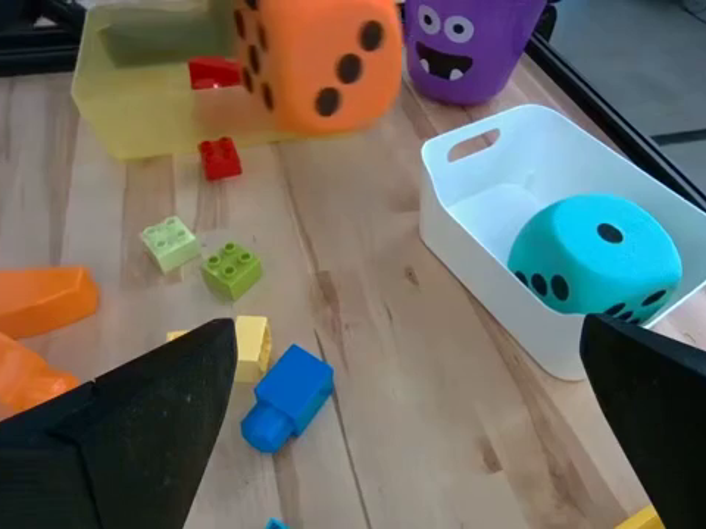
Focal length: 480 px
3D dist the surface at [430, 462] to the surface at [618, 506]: 11.3 cm
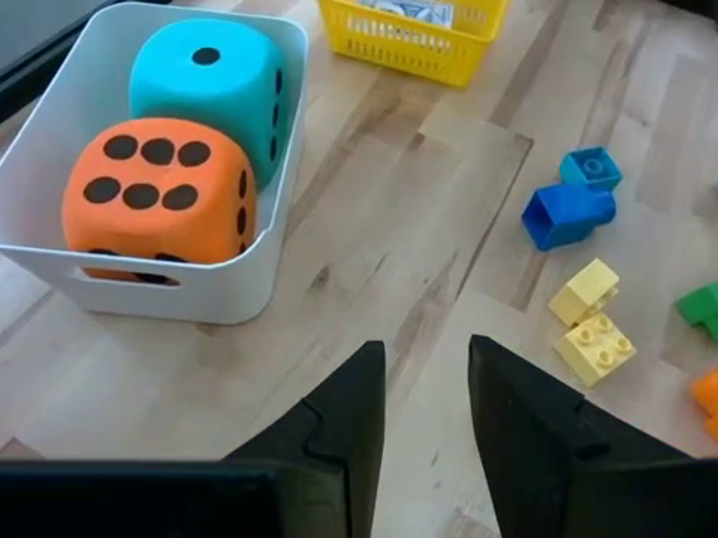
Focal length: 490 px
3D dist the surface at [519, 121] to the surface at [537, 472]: 38.2 cm
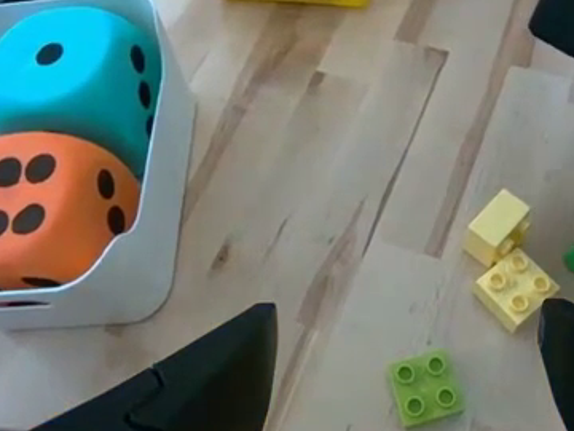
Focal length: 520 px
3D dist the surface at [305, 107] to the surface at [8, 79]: 17.7 cm
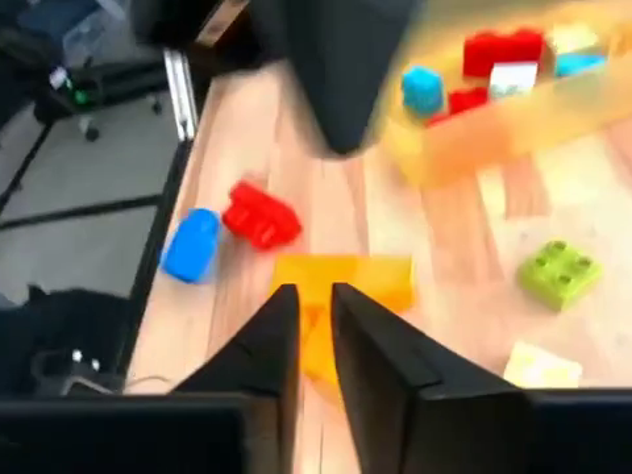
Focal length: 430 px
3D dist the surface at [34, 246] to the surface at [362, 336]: 215.1 cm
